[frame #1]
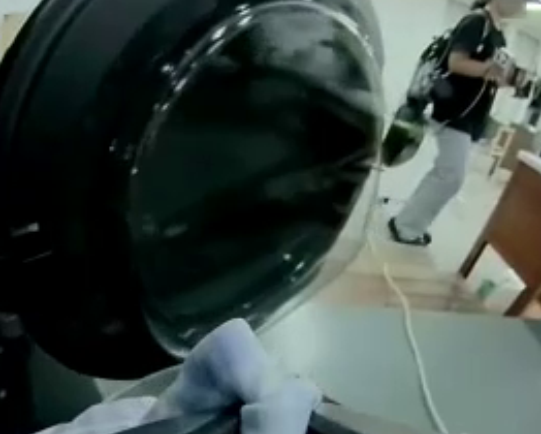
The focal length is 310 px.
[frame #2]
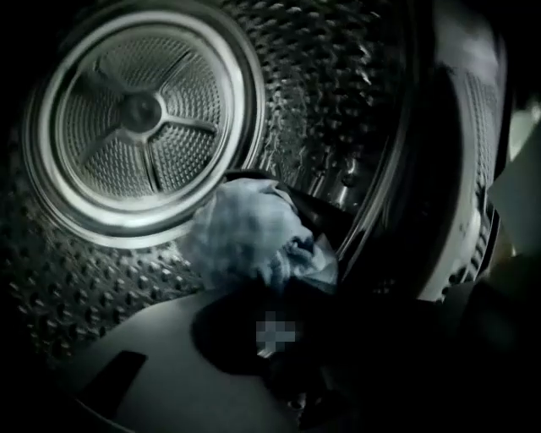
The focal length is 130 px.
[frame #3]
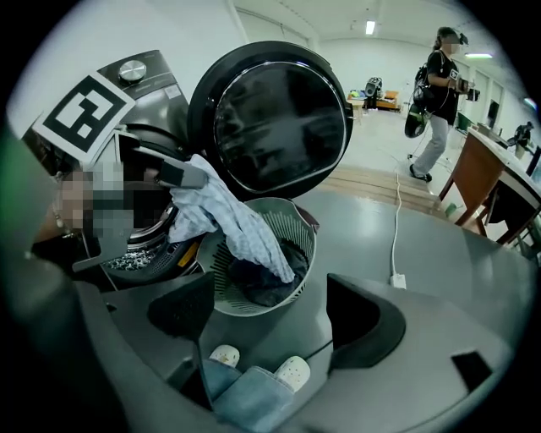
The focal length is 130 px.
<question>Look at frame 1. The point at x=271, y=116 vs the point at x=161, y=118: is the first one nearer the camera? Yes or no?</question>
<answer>No.</answer>
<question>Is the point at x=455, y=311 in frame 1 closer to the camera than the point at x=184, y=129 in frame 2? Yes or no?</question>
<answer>No.</answer>
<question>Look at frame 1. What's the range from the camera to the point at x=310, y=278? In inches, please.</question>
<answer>15.2</answer>
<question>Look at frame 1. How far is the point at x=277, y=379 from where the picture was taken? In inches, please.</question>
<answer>3.5</answer>
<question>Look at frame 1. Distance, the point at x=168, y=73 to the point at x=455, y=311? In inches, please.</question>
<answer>47.3</answer>
